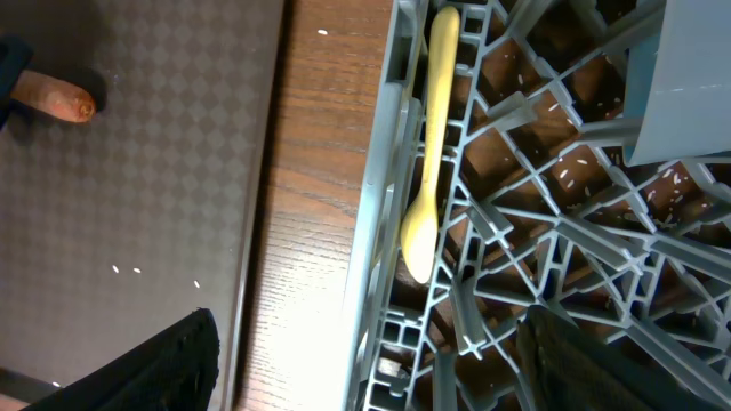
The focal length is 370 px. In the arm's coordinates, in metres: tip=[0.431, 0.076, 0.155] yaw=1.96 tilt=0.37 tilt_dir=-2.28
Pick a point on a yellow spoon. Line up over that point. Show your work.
Yellow spoon: at (419, 226)
Going straight down, the gripper lands at: (401, 239)
Gap right in the image ~ 0.011 m
Gap up in the image ~ 0.009 m
Image right, in the arm's axes = (cos(yaw), sin(yaw)) = (cos(1.96), sin(1.96)) = (-0.379, 0.925)
Image up, in the arm's axes = (-sin(yaw), cos(yaw)) = (-0.925, -0.379)
Move = gap right * image right + gap up * image up = 0.011 * (-0.379, 0.925) + 0.009 * (-0.925, -0.379) = (-0.012, 0.007) m
Goal = tip + move = (0.431, 0.076) + (-0.012, 0.007) = (0.419, 0.083) m
Distance to move = sqrt((-0.012)**2 + 0.007**2) = 0.014 m
Already lined up (within 0.02 m)? 0.014 < 0.02, so yes
